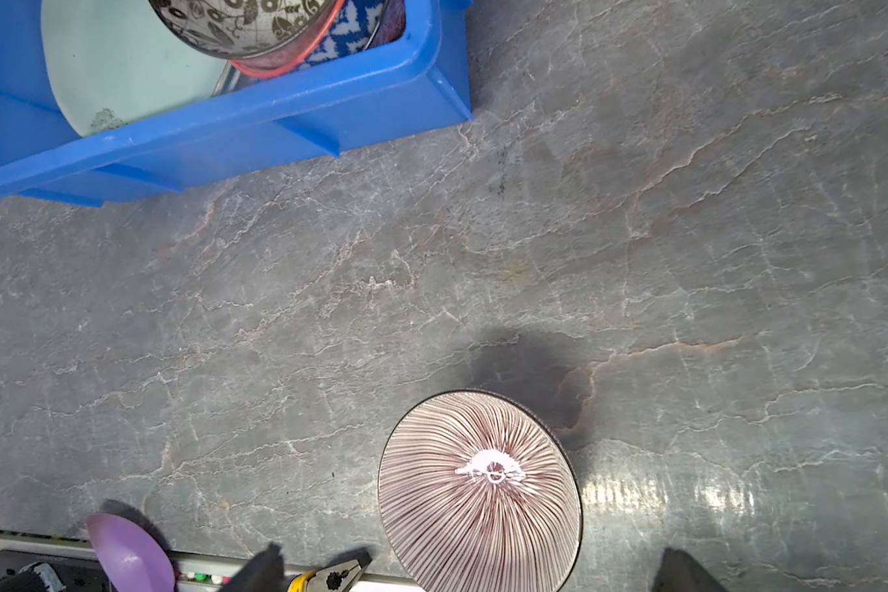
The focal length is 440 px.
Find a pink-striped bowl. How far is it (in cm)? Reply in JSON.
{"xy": [479, 501], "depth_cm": 27.3}
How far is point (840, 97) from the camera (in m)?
0.220
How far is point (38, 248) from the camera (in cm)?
43.7
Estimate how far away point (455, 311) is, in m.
0.291
